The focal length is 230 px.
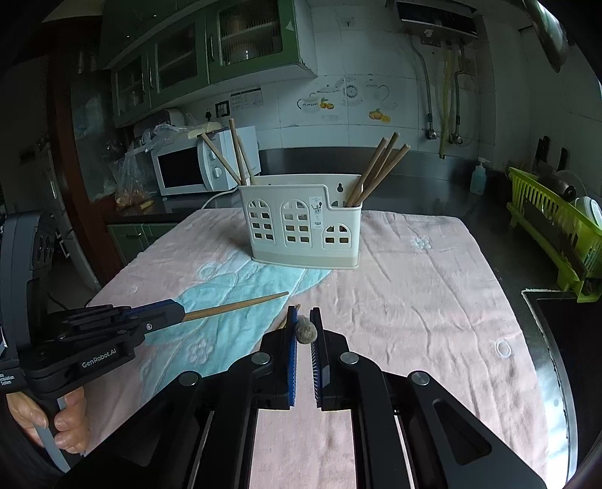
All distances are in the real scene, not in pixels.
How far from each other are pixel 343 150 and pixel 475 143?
2.210 ft

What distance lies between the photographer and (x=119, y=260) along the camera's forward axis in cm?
108.7

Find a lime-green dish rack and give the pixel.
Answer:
[553,240]

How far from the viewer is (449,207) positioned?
62.7 cm

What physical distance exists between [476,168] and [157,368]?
46.12 inches

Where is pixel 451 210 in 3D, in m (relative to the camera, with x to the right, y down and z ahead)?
(0.477, -0.143, 0.609)

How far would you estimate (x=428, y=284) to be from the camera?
12.89 inches

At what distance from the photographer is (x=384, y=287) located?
33.6 centimetres

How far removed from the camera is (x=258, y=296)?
13.48 inches

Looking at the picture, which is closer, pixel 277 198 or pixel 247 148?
pixel 277 198

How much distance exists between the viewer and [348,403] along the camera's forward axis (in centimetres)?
6.0

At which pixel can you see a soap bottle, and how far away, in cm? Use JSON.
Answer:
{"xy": [479, 180], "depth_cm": 72.0}

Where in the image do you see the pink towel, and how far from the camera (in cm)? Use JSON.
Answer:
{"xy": [414, 301], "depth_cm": 30.4}

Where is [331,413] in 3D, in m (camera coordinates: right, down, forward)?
(0.031, 0.156, 0.189)

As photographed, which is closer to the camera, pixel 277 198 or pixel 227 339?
pixel 227 339

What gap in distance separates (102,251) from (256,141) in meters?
1.074

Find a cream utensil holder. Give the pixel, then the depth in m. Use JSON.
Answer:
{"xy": [301, 222], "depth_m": 0.355}

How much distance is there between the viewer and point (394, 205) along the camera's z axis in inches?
25.28

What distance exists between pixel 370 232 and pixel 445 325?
269mm

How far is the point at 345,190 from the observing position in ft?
1.209

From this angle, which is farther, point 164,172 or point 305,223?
point 164,172
